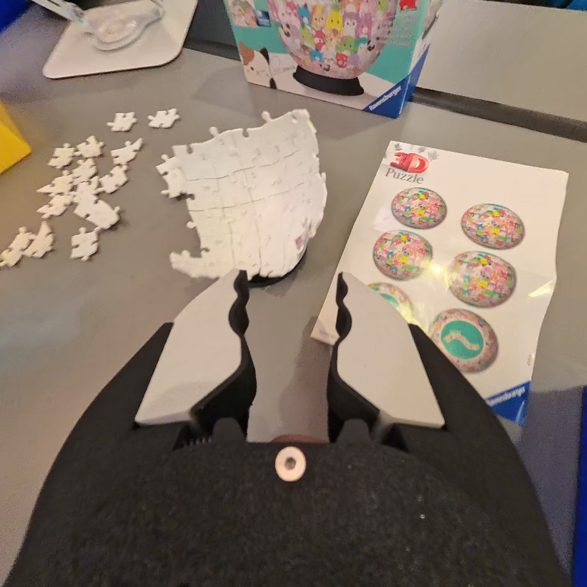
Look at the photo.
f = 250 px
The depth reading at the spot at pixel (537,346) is 17.1 centimetres.
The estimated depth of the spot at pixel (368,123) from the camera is 25.8 centimetres.
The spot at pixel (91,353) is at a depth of 21.9 centimetres.
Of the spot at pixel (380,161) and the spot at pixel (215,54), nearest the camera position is the spot at pixel (380,161).
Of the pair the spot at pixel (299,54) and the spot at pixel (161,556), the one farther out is the spot at pixel (299,54).
